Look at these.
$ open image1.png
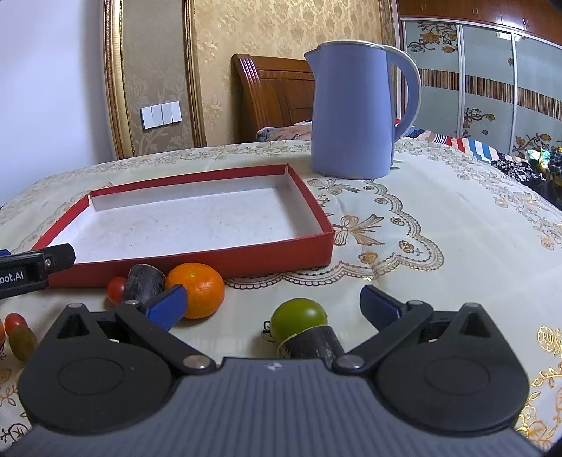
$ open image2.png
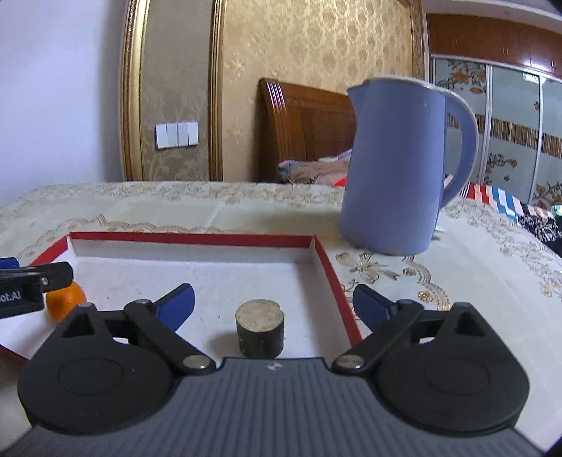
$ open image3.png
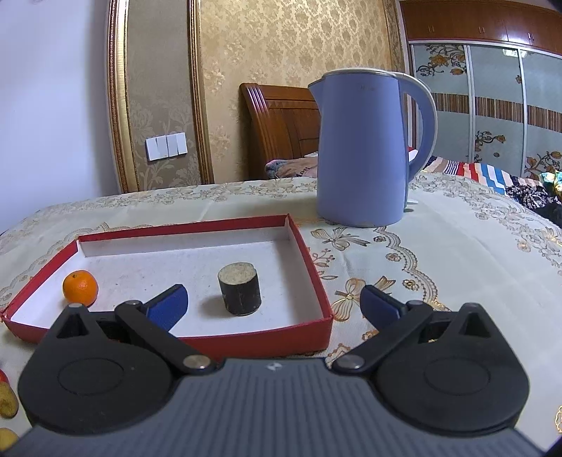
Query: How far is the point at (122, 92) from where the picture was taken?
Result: 30.2 inches
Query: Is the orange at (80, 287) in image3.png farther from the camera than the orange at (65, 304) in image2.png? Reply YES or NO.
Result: YES
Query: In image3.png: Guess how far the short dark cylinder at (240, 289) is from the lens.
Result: 8.0 inches
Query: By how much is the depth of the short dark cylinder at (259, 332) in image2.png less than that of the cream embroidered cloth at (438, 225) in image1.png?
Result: 4.4 inches
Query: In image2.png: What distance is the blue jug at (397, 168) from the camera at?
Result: 11.7 inches
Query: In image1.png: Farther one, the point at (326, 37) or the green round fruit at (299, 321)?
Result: The point at (326, 37)
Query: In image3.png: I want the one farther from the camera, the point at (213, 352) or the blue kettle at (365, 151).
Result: The blue kettle at (365, 151)
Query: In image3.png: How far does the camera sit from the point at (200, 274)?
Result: 10.9 inches
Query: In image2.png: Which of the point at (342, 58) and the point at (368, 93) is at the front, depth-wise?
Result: The point at (368, 93)
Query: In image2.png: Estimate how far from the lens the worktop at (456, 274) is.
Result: 10.6 inches
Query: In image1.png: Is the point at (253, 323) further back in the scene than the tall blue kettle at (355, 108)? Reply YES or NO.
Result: NO
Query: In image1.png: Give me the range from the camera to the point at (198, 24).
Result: 36.4 inches
